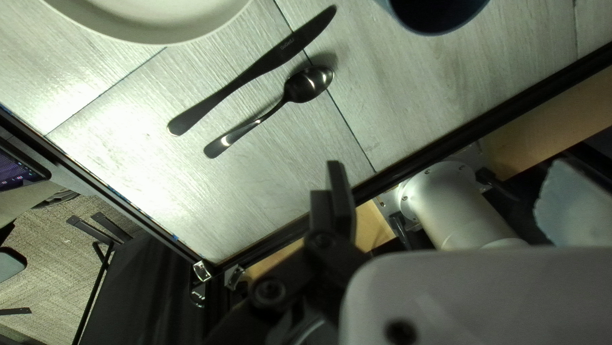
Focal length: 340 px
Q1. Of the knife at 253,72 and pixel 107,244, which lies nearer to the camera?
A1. The knife at 253,72.

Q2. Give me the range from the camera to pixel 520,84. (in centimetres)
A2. 47.3 centimetres.

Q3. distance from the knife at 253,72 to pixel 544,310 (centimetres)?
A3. 37.2 centimetres.

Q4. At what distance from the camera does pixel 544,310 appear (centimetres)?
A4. 6.9 centimetres.

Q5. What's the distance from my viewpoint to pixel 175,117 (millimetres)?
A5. 415 millimetres.

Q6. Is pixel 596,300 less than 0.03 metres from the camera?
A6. No.

